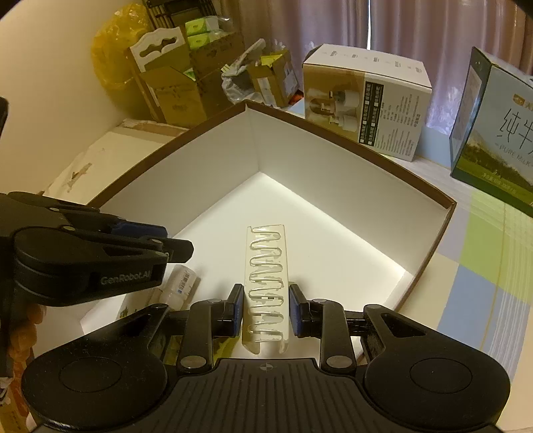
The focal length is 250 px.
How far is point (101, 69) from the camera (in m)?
0.86
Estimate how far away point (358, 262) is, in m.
0.26
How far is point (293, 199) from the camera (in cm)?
31.5
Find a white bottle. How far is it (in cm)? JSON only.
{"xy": [180, 283], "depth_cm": 24.2}
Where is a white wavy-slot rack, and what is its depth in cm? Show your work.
Position in the image: (266, 283)
Edge pixels: (244, 289), (288, 289)
Apparent span = 288 - 244 = 44 px
True span: about 2.3 cm
Distance = focal length * true span / apparent span = 250 * 2.3 / 44 = 13.1 cm
